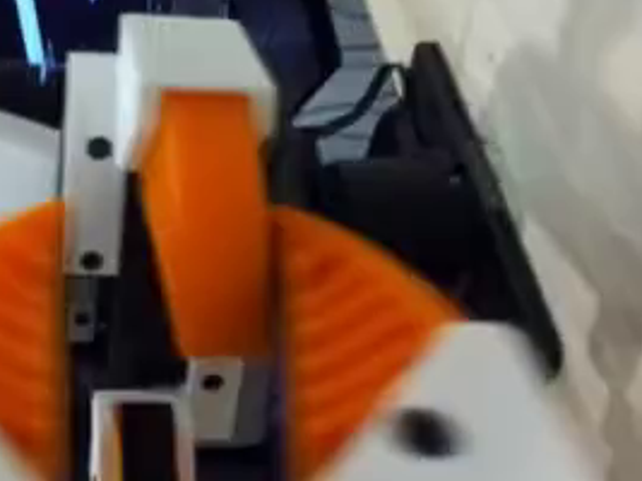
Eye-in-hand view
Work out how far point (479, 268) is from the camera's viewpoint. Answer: 16.6 in
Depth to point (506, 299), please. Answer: 15.8 in
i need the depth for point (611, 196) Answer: 13.2 in
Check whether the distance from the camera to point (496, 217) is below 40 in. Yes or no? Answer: yes
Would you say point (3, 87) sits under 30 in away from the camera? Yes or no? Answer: yes
